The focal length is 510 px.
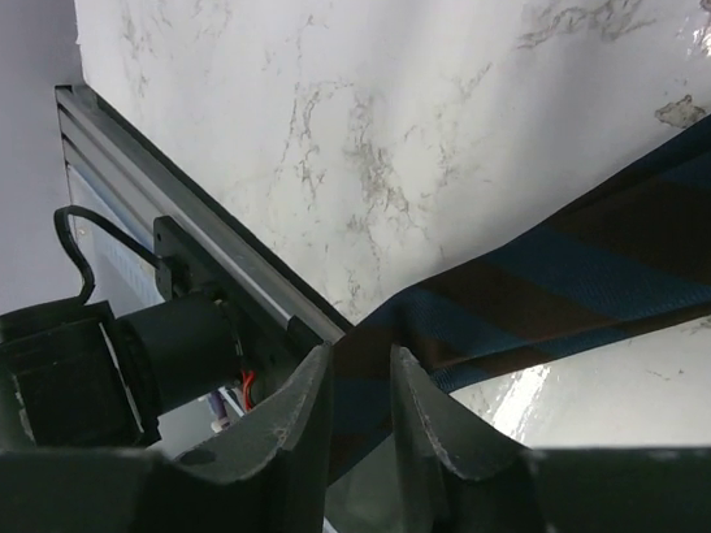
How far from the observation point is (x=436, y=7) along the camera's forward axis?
0.17 metres

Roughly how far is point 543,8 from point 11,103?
49.4 cm

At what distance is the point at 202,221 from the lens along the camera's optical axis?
34.3 centimetres

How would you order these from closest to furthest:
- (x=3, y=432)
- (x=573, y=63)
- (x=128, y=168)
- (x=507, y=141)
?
(x=573, y=63) → (x=507, y=141) → (x=3, y=432) → (x=128, y=168)

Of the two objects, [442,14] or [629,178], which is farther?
[442,14]

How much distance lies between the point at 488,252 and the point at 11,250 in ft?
1.78

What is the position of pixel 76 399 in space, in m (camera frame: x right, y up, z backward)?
(-0.129, -0.062, -0.234)

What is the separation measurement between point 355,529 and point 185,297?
172 millimetres

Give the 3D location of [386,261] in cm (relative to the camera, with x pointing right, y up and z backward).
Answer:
(1.4, 0.2, -21.8)

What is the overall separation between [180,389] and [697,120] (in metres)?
0.26

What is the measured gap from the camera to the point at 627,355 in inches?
5.96

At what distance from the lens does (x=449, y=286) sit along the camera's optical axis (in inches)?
7.32

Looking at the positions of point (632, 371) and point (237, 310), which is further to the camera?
point (237, 310)

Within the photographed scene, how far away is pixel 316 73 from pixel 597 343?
15.4 cm

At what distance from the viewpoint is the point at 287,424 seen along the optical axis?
0.289 feet

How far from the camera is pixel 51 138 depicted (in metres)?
0.51

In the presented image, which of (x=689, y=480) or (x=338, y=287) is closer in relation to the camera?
(x=689, y=480)

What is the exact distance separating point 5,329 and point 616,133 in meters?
0.26

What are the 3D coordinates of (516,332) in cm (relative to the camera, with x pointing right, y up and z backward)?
(5.4, -2.2, -16.7)

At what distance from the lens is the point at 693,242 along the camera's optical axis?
12.3 centimetres

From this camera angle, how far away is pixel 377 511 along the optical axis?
0.27 meters

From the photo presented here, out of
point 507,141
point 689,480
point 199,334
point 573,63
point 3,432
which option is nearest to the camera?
point 689,480

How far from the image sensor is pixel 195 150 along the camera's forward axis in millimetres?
316
